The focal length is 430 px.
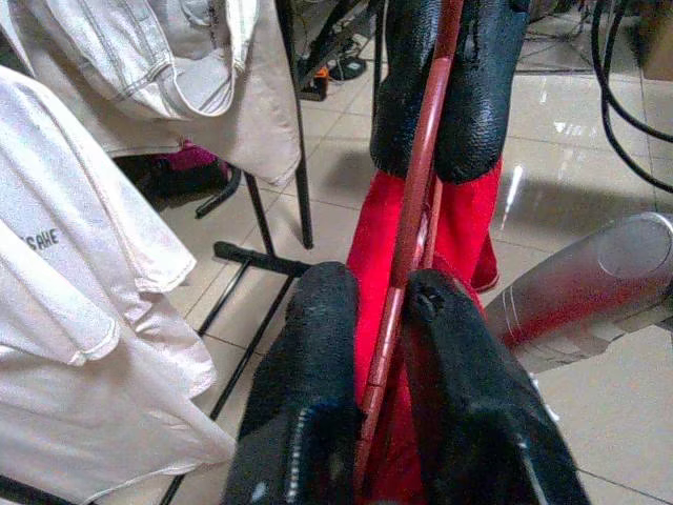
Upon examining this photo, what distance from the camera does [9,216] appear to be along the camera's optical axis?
40.5 centimetres

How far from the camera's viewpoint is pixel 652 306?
31.3 centimetres

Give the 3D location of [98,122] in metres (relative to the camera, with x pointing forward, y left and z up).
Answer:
(0.704, 0.399, 0.225)

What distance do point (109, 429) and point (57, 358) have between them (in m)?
0.24

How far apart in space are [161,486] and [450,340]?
0.96 meters

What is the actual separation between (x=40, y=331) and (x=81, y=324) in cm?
4.3

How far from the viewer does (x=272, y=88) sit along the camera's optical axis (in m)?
0.78

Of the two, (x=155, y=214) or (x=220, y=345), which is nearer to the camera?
(x=155, y=214)

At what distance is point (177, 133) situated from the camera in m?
0.73

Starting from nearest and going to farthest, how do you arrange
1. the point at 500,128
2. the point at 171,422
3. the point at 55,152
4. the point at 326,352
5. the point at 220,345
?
the point at 326,352
the point at 500,128
the point at 55,152
the point at 171,422
the point at 220,345

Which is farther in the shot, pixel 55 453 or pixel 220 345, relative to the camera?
pixel 220 345

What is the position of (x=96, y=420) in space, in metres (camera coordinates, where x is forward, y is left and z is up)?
(0.616, 0.350, -0.235)

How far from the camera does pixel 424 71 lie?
0.10 meters

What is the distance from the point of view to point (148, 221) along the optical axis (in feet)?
1.59

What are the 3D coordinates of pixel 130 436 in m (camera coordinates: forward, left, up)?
(0.688, 0.335, -0.288)

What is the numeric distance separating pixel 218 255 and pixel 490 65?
116.9 cm

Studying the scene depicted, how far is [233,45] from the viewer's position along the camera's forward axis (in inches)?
24.54

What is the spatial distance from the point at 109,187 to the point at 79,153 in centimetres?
4.4

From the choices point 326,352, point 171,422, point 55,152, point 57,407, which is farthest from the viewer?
point 171,422

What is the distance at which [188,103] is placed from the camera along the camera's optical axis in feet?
1.98

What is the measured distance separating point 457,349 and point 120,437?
2.504 ft

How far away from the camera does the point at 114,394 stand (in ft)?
1.96

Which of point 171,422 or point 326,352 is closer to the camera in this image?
point 326,352
